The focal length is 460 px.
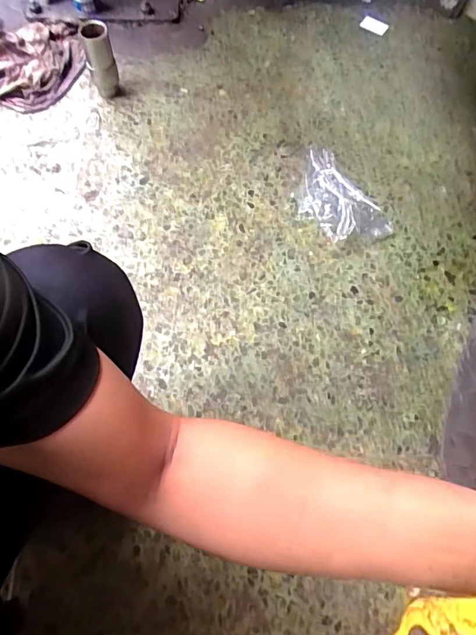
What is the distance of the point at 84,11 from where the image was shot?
1.071m

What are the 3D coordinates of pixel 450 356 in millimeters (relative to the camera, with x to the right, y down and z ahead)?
(381, 70, 826)

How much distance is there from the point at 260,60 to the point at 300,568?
1.057 metres

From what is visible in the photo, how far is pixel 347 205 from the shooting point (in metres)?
0.883

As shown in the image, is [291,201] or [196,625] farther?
[291,201]

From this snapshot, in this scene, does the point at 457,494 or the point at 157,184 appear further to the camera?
the point at 157,184

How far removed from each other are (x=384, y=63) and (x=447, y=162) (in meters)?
0.295

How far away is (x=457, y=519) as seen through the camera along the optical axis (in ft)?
0.936

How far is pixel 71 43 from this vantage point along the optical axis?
103.8cm

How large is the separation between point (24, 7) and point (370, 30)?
32.31 inches

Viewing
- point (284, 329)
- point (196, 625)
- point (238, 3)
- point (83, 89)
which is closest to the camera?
point (196, 625)

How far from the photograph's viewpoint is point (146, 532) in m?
0.705

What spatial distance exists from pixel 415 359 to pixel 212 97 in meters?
0.709

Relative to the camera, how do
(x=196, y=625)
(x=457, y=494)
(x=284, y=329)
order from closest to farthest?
(x=457, y=494)
(x=196, y=625)
(x=284, y=329)

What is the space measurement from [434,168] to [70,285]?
2.850ft

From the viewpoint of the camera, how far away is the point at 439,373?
2.673 ft

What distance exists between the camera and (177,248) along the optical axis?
2.905 ft

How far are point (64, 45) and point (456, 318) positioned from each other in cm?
102.9

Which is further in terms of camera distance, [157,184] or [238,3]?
[238,3]

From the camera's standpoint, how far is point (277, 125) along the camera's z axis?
3.334 ft

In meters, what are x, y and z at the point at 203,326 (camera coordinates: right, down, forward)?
(-0.061, 0.016, 0.831)

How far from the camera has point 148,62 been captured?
1070 millimetres

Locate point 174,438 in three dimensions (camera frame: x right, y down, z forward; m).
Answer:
(-0.051, 0.097, 0.369)
